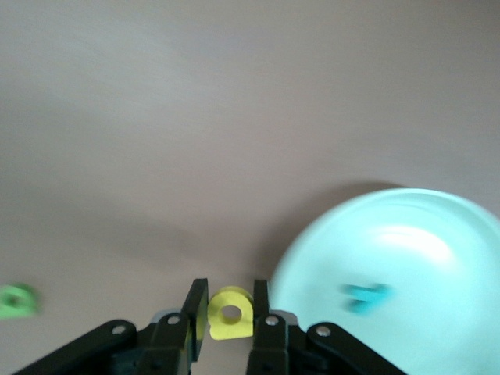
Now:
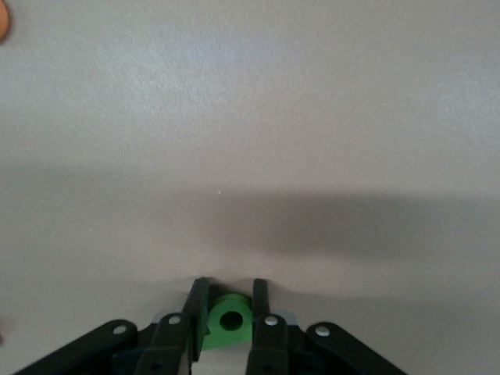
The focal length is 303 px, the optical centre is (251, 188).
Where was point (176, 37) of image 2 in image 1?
[29, 114]
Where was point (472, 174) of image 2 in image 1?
[183, 256]
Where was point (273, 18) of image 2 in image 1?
[92, 125]
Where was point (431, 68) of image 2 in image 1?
[176, 187]
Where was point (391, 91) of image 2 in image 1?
[149, 192]
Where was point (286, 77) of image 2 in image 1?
[89, 162]
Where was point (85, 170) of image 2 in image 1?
out of view
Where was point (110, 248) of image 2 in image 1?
out of view
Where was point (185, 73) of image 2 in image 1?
[27, 137]
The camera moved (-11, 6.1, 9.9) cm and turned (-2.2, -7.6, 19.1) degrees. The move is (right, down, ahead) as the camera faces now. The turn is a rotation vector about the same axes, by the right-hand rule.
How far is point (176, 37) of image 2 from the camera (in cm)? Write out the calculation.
Match in image 1: (29, 114)
Lens distortion: small
Without the rotation = (29, 114) rotated by (2.2, 7.6, -19.1) degrees = (72, 173)
Parallax in y = 173 - 37 = 136 px
Pixels from centre = 173 - 188 = -15 px
Depth = (focal length * move down - pixels from centre * move ahead) / parallax = (303 * 6.1 - (-15) * 9.9) / 136 = (1848.3 - (-148.5)) / 136 = 1996.8 / 136 = 14.7 cm
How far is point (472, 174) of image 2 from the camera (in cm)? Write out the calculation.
Match in image 1: (183, 256)
Lens distortion: small
Without the rotation = (183, 256) rotated by (2.2, 7.6, -19.1) degrees = (247, 255)
Parallax in x = 247 - 472 = -225 px
Pixels from centre = 247 - 251 = -4 px
Depth = (focal length * move right - pixels from centre * move ahead) / parallax = (303 * (-11) - (-4) * 9.9) / (-225) = (-3333 - (-39.6)) / (-225) = -3293.4 / (-225) = 14.6 cm
